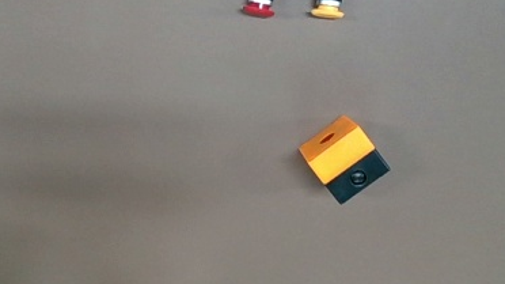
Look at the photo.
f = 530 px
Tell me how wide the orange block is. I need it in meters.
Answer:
0.070 meters
